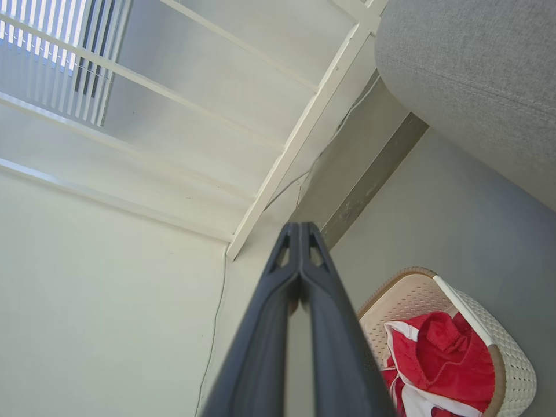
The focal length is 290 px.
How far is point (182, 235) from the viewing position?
3.362 feet

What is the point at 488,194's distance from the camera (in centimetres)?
50.5

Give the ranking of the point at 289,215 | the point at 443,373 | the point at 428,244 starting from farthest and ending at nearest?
the point at 289,215, the point at 428,244, the point at 443,373

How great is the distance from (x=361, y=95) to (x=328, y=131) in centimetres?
17.1

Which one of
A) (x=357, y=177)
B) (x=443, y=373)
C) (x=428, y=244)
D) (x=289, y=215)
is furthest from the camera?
(x=289, y=215)

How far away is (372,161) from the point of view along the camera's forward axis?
754 mm

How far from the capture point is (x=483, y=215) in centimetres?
50.2

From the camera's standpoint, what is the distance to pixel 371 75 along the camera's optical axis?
0.948m

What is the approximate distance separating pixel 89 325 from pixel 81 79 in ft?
2.400

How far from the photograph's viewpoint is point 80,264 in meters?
0.892

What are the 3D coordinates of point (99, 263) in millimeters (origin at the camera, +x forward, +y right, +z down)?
(915, -569, 177)

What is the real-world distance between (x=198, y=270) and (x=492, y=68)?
0.994 meters

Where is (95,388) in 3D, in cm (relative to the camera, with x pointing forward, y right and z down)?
(85.7, -55.5, 54.7)

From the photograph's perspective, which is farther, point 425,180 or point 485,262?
point 425,180

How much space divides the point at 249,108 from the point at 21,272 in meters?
0.867

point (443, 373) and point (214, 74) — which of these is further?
point (214, 74)

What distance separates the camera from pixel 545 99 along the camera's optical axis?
0.172 m

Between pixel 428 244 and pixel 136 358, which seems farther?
pixel 136 358

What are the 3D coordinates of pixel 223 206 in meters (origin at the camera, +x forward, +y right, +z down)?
(1.095, -0.206, -0.007)

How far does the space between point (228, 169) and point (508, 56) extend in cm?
97.3

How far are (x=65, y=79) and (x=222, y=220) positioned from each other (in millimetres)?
637

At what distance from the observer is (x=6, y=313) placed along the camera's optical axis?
2.576 ft

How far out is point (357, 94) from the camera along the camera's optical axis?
99.3cm
